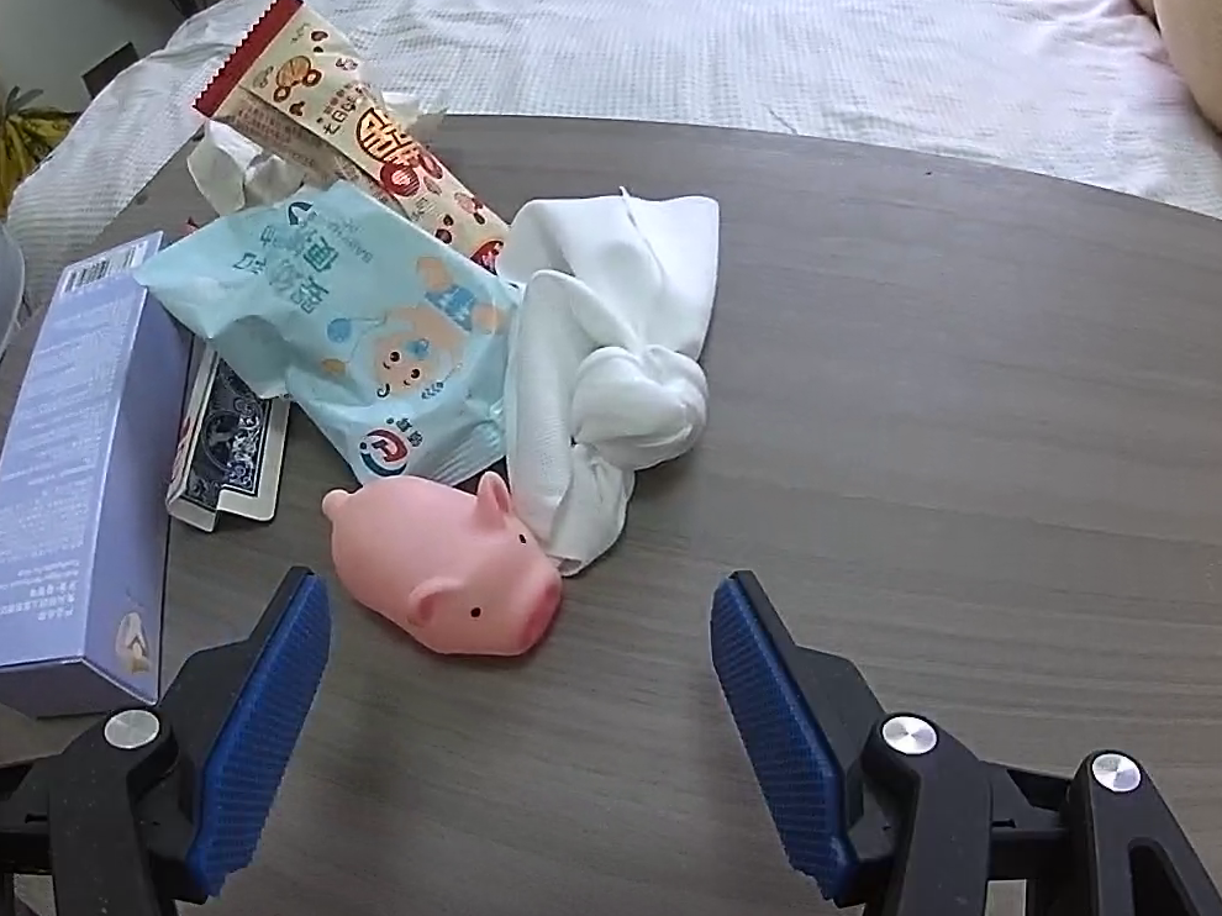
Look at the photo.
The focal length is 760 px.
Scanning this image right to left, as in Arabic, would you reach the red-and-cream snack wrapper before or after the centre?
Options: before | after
after

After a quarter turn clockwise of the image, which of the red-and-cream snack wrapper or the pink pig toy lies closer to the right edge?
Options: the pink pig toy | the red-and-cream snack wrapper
the red-and-cream snack wrapper

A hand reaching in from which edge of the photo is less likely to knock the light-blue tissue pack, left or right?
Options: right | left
right

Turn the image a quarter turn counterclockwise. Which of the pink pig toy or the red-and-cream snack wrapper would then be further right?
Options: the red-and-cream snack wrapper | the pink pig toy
the pink pig toy

